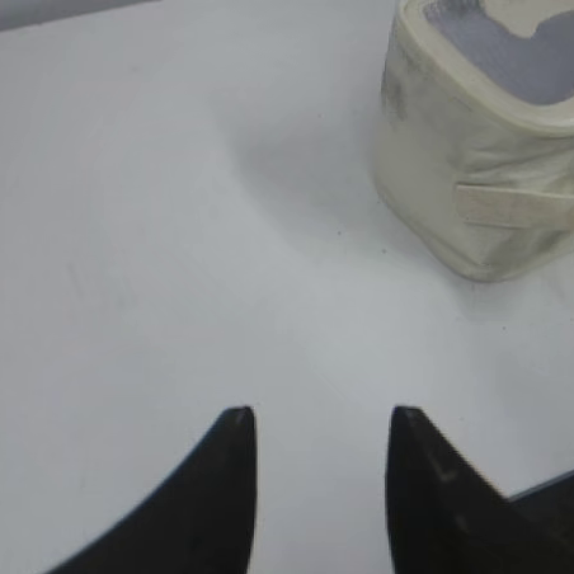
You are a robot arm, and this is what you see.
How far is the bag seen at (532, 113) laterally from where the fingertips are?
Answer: 4.3in to the right
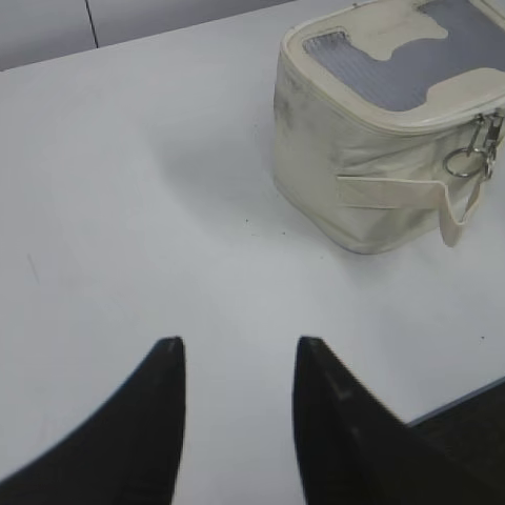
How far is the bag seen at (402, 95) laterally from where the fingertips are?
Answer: 4.5in to the right
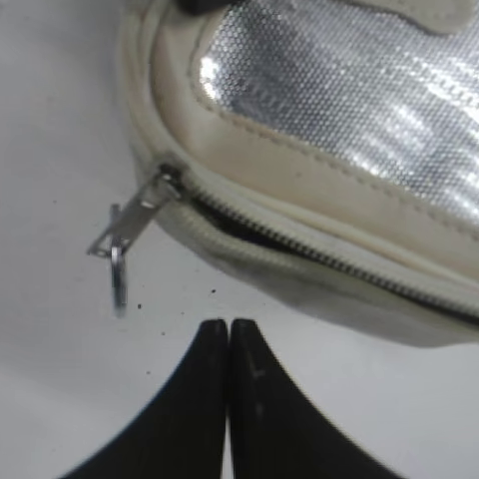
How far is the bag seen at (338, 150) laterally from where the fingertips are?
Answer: 1.0in to the right
